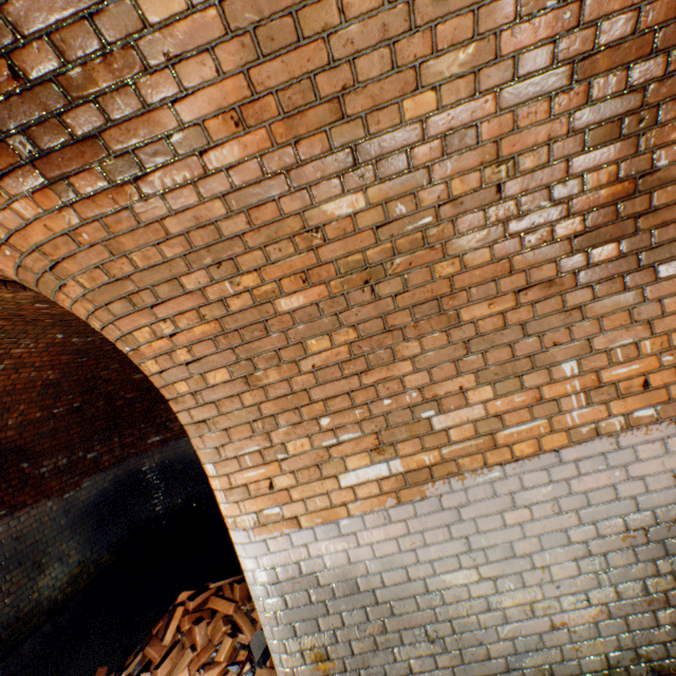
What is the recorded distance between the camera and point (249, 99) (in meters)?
1.31

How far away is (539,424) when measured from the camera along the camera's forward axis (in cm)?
190

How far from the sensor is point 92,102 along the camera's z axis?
1.24 metres

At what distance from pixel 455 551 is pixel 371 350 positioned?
1.30m

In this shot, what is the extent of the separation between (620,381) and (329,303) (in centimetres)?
165

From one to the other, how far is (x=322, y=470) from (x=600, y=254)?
1.92 meters

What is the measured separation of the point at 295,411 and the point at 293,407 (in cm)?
3

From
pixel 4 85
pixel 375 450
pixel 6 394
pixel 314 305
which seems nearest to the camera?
pixel 4 85

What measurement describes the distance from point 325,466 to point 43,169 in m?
1.96

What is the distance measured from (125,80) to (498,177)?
157 cm

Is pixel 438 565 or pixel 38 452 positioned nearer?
pixel 438 565

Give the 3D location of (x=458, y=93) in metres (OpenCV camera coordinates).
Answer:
(0.49, -1.00, 1.38)

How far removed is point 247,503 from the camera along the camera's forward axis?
2.11 metres

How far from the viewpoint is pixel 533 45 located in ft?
4.30

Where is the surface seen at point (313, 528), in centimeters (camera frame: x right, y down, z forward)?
(-15, 117, 208)

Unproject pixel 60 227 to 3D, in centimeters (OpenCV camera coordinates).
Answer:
(-127, -50, 154)

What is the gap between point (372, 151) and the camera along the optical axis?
1483mm

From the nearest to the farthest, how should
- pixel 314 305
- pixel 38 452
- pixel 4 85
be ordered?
pixel 4 85 < pixel 314 305 < pixel 38 452

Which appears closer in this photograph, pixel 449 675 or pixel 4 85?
pixel 4 85

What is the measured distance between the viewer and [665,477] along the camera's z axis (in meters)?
1.85

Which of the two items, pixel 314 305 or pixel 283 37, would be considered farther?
pixel 314 305

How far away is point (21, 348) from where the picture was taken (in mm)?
4727

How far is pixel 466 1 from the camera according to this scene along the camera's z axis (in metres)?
1.20
